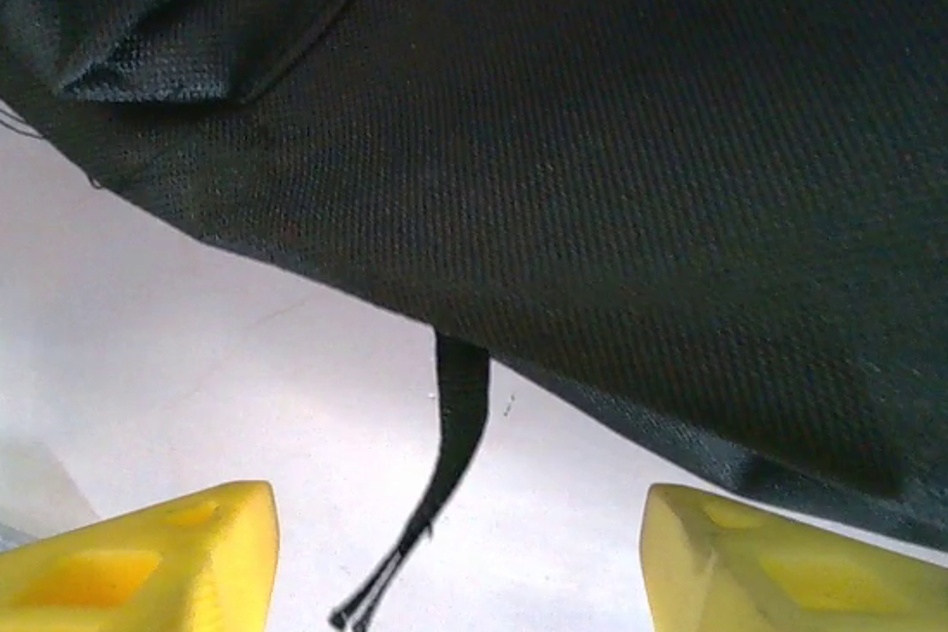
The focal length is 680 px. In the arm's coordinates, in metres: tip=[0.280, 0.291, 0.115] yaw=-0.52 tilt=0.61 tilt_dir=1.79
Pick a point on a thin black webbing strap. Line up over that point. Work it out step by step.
Thin black webbing strap: at (460, 361)
Where the gripper would land: (614, 391)
Gap right in the picture: about -0.046 m
Gap up in the picture: about 0.005 m
Picture right, in the arm's axes = (cos(yaw), sin(yaw)) = (cos(-0.52), sin(-0.52)) = (0.868, -0.497)
Picture up, in the arm's axes = (-sin(yaw), cos(yaw)) = (0.497, 0.868)
Move = gap right * picture right + gap up * picture up = -0.046 * (0.868, -0.497) + 0.005 * (0.497, 0.868) = (-0.037, 0.027) m
New position = tip + move = (0.280, 0.291) + (-0.037, 0.027) = (0.243, 0.318) m
Length of the move = sqrt((-0.037)^2 + 0.027^2) = 0.046 m
Lined up already (within 0.02 m)? 0.046 >= 0.02, so no
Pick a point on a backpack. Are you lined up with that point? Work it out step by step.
Backpack: at (651, 128)
Where the gripper would land: (614, 391)
Gap right in the picture: about 0.019 m
Gap up in the picture: about 0.058 m
Picture right, in the arm's axes = (cos(yaw), sin(yaw)) = (cos(-0.52), sin(-0.52)) = (0.868, -0.497)
Picture up, in the arm's axes = (-sin(yaw), cos(yaw)) = (0.497, 0.868)
Move = gap right * picture right + gap up * picture up = 0.019 * (0.868, -0.497) + 0.058 * (0.497, 0.868) = (0.045, 0.041) m
New position = tip + move = (0.280, 0.291) + (0.045, 0.041) = (0.325, 0.332) m
Length of the move = sqrt(0.045^2 + 0.041^2) = 0.061 m
Lined up (within 0.02 m)? 0.061 >= 0.02, so no
